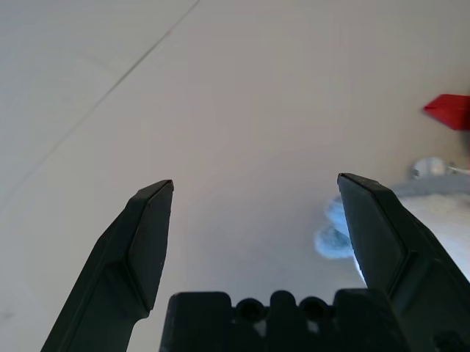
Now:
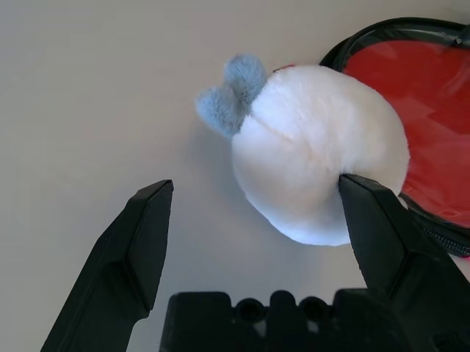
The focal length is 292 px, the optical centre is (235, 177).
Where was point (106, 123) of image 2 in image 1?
[267, 190]
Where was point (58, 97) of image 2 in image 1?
[224, 173]
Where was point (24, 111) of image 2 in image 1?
[202, 188]
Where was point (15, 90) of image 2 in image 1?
[192, 172]
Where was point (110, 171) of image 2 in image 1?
[279, 234]
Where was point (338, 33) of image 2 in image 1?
out of view
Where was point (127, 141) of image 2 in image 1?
[288, 205]
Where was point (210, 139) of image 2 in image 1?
hidden
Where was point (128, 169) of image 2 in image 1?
[294, 230]
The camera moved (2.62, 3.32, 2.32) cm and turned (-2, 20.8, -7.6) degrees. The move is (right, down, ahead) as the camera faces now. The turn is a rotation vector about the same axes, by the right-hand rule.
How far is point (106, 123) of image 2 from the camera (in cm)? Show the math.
In image 1: (267, 190)
Lens distortion: small
Without the rotation = (267, 190) rotated by (2, -20.8, 7.6) degrees = (158, 177)
Parallax in y = 177 − 123 = 54 px
Pixels from centre = 177 − 177 = 0 px
Depth = (focal length × move down − pixels from centre × move ahead) / parallax = (292 × 3.32 − 0 × 2.32) / 54 = (969.44 − 0) / 54 = 969.44 / 54 = 18.0 cm
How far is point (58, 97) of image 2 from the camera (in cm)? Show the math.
In image 1: (224, 173)
Lens distortion: small
Without the rotation = (224, 173) rotated by (2, -20.8, 7.6) degrees = (113, 153)
Parallax in y = 153 − 97 = 56 px
Pixels from centre = 153 − 177 = -24 px
Depth = (focal length × move down − pixels from centre × move ahead) / parallax = (292 × 3.32 − (-24) × 2.32) / 56 = (969.44 − (-55.68)) / 56 = 1025.12 / 56 = 18.3 cm
